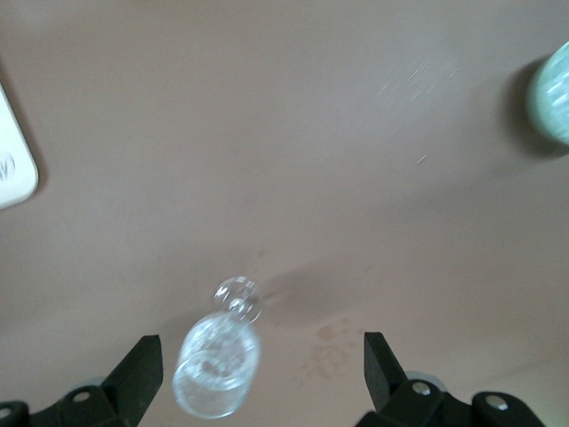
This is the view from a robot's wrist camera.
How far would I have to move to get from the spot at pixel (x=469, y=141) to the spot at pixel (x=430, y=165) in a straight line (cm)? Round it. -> Approx. 6 cm
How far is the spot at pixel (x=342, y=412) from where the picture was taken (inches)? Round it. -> Approx. 20 in
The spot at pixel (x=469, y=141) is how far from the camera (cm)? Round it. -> Approx. 47 cm
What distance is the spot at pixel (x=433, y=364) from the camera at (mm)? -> Approx. 505 mm
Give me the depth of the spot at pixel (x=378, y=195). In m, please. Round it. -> Approx. 0.47 m
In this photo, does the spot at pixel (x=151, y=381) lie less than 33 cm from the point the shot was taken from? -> Yes
